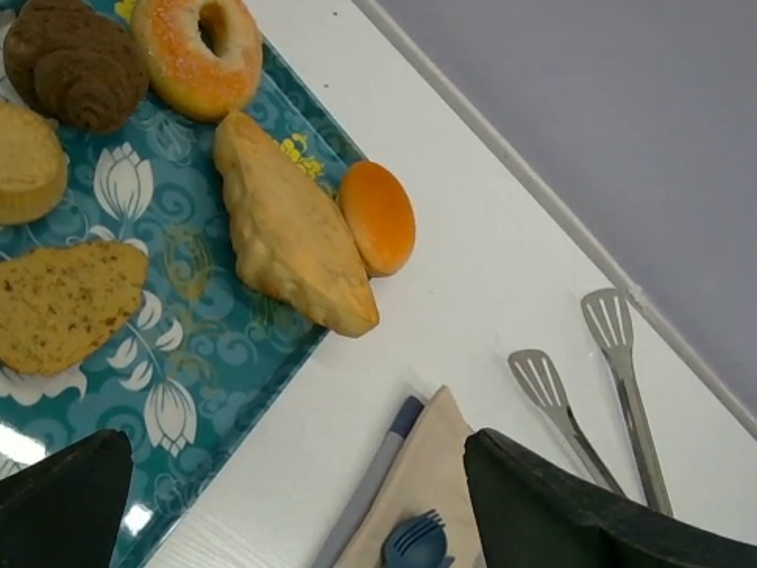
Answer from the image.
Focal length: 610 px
Q1. The smooth orange bun at (373, 202) and the dark ridged croissant: which of them is farther from the lens?
A1. The smooth orange bun is further.

Q2. Report the longest visible dimension of the smooth orange bun at (373, 202).
A2. Approximately 7.6 cm.

